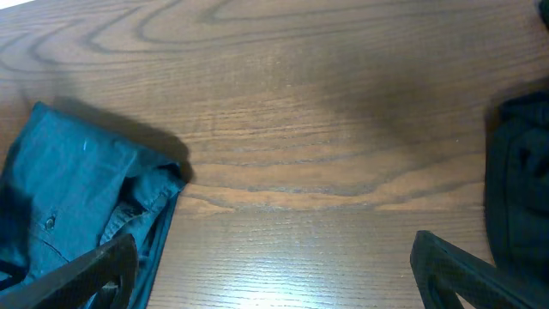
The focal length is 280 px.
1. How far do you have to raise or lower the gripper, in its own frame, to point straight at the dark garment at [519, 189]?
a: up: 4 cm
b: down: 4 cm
b
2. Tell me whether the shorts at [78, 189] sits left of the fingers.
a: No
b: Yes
b
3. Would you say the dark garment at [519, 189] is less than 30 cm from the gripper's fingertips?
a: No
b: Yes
b
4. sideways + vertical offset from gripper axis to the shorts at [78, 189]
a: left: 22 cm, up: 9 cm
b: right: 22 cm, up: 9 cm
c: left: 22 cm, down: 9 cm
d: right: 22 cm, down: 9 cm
c
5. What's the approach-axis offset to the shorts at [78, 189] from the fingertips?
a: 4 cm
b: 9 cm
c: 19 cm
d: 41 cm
c
